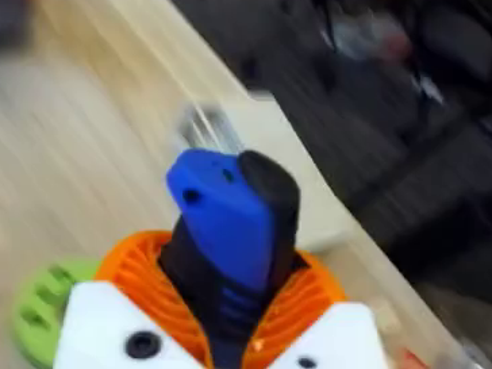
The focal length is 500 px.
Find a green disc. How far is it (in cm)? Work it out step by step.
Location: (42, 298)
Edge pixels: (23, 355), (66, 261)
Apparent span = sqrt((66 - 23)^2 + (355 - 261)^2) = 103 px
Real span ≈ 7.1 cm
Depth = focal length * real span / apparent span = 500 * 7.1 / 103 = 34.5 cm
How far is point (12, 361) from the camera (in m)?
0.334
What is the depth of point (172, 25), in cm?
62.3
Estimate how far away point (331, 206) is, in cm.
48.5
